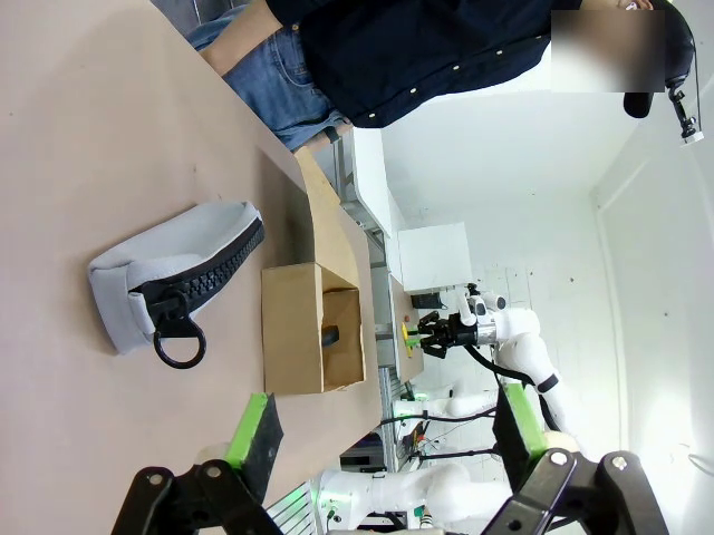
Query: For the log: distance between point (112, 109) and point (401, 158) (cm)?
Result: 262 cm.
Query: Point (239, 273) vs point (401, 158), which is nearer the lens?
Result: Point (239, 273).
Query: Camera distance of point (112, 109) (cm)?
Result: 31 cm.
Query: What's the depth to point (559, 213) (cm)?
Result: 327 cm.
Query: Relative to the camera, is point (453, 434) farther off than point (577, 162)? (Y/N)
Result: Y.
